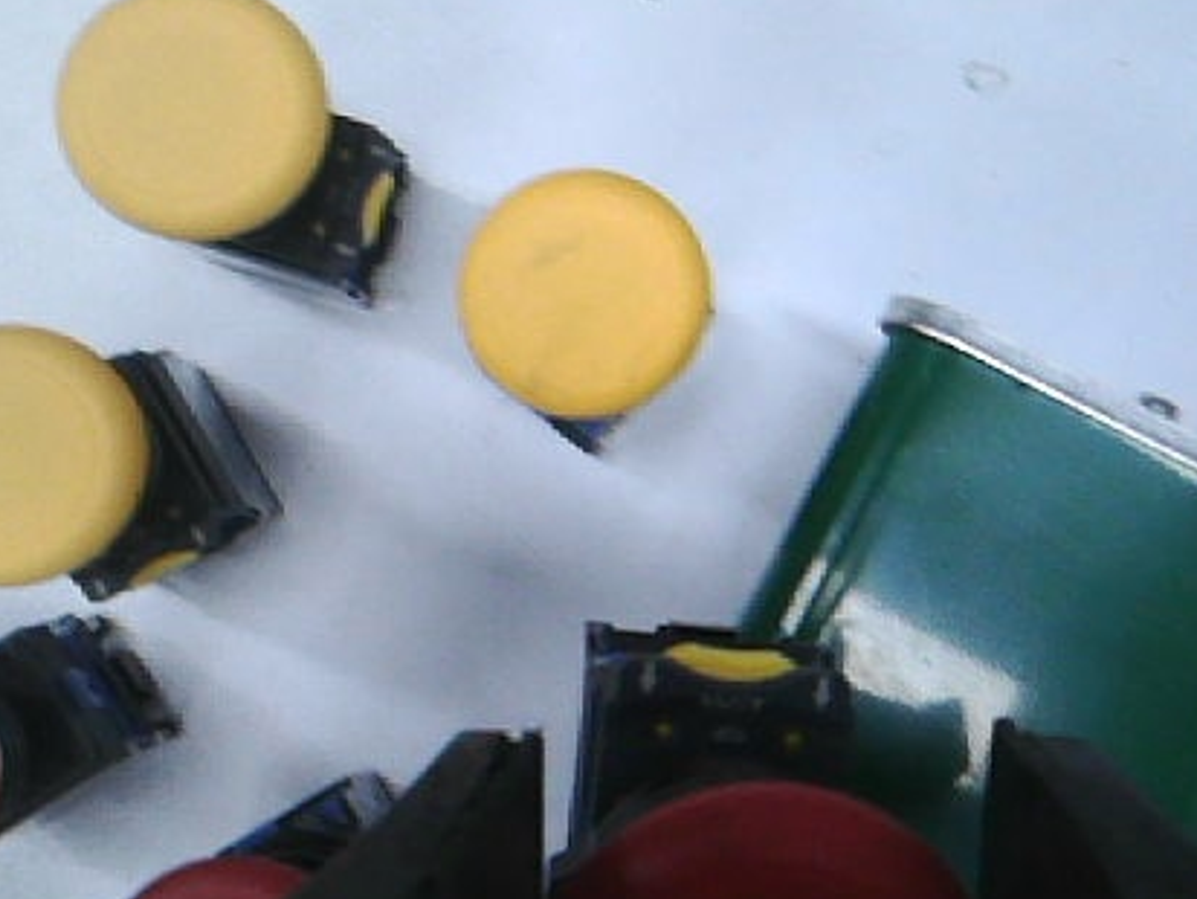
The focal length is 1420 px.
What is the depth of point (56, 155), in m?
0.28
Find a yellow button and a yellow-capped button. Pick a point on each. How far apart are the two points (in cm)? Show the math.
Yellow button: pixel (195, 117), depth ≈ 20.9 cm
Yellow-capped button: pixel (586, 279), depth ≈ 21.6 cm
Offset across the image ≈ 6.0 cm
Depth offset = 21.6 - 20.9 = 0.7 cm
Total distance = √(offset across the image² + depth offset²) = √(6.0² + 0.7²) = 6.0 cm
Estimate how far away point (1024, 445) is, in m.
0.22
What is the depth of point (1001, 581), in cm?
22.0
